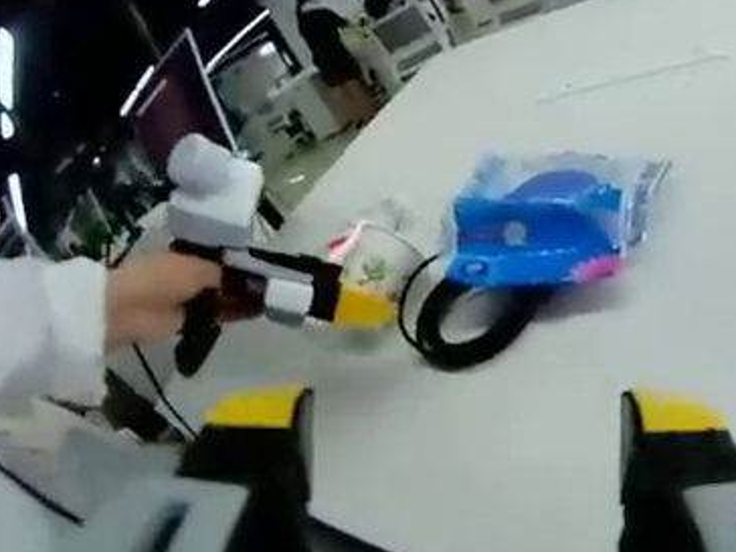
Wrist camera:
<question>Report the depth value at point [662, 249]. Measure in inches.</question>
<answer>9.9</answer>
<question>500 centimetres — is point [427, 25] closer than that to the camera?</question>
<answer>Yes.</answer>
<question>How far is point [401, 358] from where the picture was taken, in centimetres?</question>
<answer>35.1</answer>
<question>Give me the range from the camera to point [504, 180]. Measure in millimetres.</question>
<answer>416</answer>
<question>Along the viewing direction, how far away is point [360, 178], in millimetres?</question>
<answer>708</answer>
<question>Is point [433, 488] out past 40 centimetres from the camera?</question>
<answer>No.</answer>
